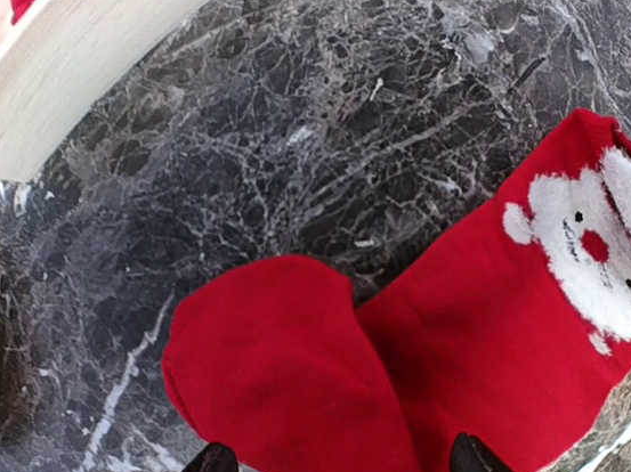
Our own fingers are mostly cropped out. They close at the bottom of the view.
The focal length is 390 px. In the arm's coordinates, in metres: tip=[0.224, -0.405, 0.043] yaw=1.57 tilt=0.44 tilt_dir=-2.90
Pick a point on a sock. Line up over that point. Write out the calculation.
Sock: at (502, 339)
Spot straight below the gripper: (344, 453)
Error right in the image ≈ 0.045 m
Error up in the image ≈ 0.026 m
Image right, in the arm's axes = (cos(yaw), sin(yaw)) = (cos(1.57), sin(1.57)) = (0.001, 1.000)
Image up, in the arm's axes = (-sin(yaw), cos(yaw)) = (-1.000, 0.001)
Move = error right × image right + error up × image up = 0.045 × (0.001, 1.000) + 0.026 × (-1.000, 0.001) = (-0.026, 0.045) m
New position = tip + move = (0.224, -0.405) + (-0.026, 0.045) = (0.198, -0.360) m
Length of the move = √((-0.026)² + 0.045²) = 0.052 m
Lined up before moving (within 0.02 m)? 0.052 ≥ 0.02, so no
